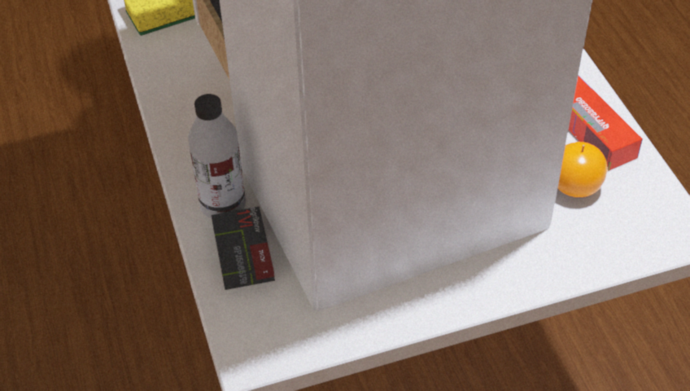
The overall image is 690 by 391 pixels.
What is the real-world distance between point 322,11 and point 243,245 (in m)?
0.417

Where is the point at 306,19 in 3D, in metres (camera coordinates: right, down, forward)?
(-0.033, -0.149, 0.942)

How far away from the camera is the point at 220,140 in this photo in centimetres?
125.5

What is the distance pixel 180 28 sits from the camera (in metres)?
1.588

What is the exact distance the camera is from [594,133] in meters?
1.381

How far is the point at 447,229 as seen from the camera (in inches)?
48.89

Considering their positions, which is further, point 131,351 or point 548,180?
point 131,351

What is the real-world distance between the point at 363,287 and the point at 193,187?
0.885ft

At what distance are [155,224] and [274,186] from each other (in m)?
0.952

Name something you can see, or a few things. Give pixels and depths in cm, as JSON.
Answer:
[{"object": "box", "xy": [242, 248], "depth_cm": 128.5}]

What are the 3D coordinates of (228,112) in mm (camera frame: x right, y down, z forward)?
(-155, -110, 1470)

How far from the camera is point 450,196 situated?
1.202m

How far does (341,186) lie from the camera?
111.5 centimetres

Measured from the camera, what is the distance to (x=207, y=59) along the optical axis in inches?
60.66

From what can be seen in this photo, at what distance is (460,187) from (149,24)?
594 mm

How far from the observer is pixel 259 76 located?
1141 mm

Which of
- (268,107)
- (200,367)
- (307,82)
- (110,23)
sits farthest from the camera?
(110,23)

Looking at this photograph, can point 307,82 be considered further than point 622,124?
No
